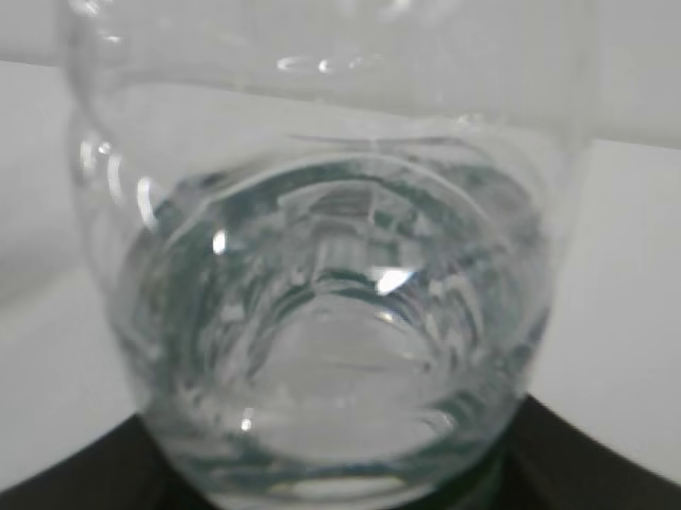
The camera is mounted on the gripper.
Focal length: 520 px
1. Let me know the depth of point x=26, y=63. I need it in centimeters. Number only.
61.6
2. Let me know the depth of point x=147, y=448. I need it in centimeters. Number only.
7.2
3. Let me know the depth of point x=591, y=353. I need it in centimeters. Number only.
23.4
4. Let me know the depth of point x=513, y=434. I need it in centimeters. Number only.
7.5
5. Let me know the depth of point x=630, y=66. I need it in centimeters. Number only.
37.1
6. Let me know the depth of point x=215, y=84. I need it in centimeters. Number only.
41.1
